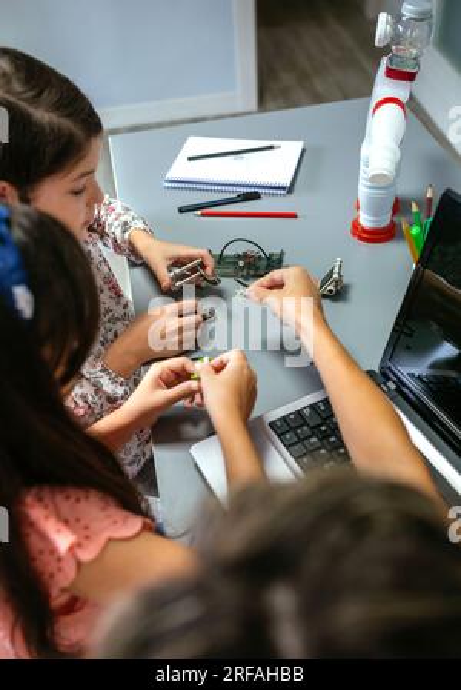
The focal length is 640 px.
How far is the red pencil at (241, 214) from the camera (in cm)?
112.3
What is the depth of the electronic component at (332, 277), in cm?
95.7
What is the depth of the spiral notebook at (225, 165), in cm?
121.4
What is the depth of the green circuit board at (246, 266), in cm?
101.7
